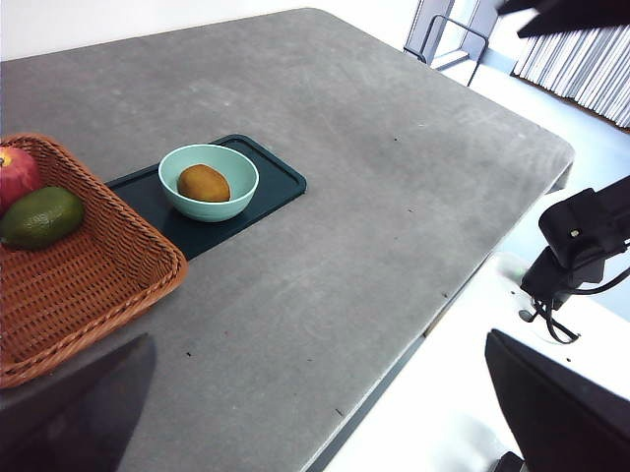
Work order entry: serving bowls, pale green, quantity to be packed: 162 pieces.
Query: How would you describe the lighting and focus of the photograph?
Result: The scene is brightly lit and the tabletop is mostly in focus, while the dark shapes near the edges are blurred.
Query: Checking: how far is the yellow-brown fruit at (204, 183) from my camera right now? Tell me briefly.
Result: Looks like 21.8 in.
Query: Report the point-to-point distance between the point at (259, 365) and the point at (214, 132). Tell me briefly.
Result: 16.4 in or so.
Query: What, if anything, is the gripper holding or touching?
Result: Nothing visible
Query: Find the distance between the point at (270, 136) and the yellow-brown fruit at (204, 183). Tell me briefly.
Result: roughly 8.9 in
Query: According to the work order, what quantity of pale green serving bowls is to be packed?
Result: 162 pieces
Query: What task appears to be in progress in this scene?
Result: The robot appears to be engaged in a tabletop task of moving food-like items between containers.
